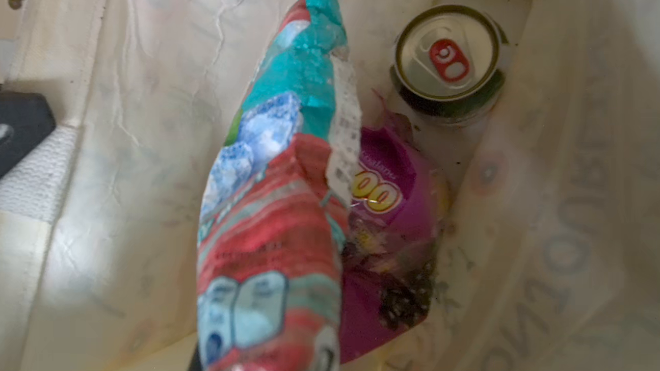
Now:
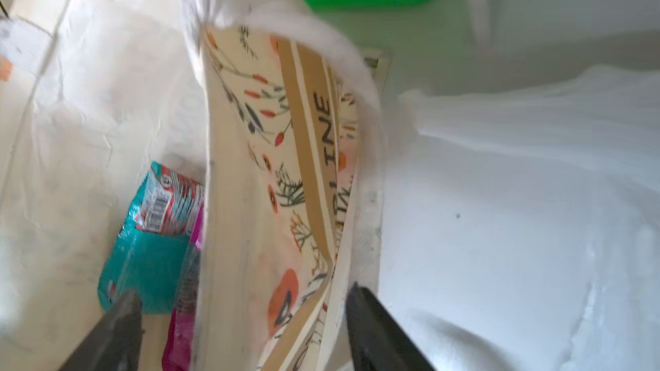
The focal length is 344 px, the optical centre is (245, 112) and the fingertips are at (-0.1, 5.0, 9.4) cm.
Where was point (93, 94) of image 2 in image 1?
out of view
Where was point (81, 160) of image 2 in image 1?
[187, 50]
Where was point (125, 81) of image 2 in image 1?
out of view
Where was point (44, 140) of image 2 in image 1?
[144, 8]
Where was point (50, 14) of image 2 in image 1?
out of view
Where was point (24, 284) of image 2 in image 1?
[117, 224]
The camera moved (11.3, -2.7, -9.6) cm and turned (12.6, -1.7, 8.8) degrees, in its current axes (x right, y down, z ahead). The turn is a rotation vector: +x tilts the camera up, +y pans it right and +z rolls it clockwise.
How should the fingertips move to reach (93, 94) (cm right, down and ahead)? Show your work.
In image 1: out of view, so can't triangulate
Estimated depth ≈ 29.5 cm
Right of the camera = (x − centre x) × depth / focal length = (93 − 245) × 29.5 / 344 = -13.0 cm
Down from the camera = (y − centre y) × depth / focal length = (94 − 112) × 29.5 / 344 = -1.5 cm
From the fingertips = (right, down, depth) − fingertips = (-13.0, -1.5, 29.5) − (-0.1, 5.0, 9.4) = (-12.9, -6.5, 20.1) cm
Between the fingers? no
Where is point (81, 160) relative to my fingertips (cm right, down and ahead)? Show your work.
In image 1: (187, 50)
Lens distortion: small
Corrected for the turn = (187, 50) rotated by (-12.6, 1.7, -8.8) degrees = (195, 135)
Shift in x = 195 − 81 = 114 px
Pixels from centre = 195 − 245 = -50 px
Depth = (focal length × move right − pixels from centre × move ahead) / shift = (344 × 11.3 − (-50) × (-9.6)) / 114 = (3887.2 − 480) / 114 = 3407.2 / 114 = 29.9 cm
Right of the camera ≈ -14.3 cm
Down from the camera ≈ 3.9 cm
From the fingertips = (right, down, depth) − fingertips = (-14.3, 3.9, 29.9) − (-0.1, 5.0, 9.4) = (-14.2, -1.1, 20.5) cm
Between the fingers? no
